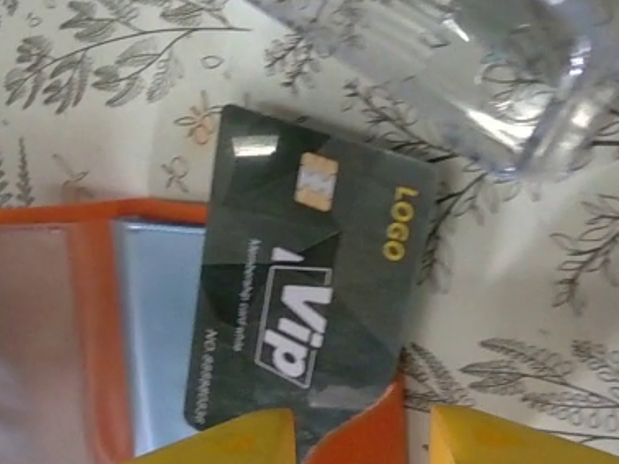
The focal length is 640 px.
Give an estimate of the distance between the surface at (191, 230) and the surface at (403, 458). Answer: 74 mm
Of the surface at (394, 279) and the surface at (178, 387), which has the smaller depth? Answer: The surface at (394, 279)
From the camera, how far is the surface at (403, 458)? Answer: 140 mm
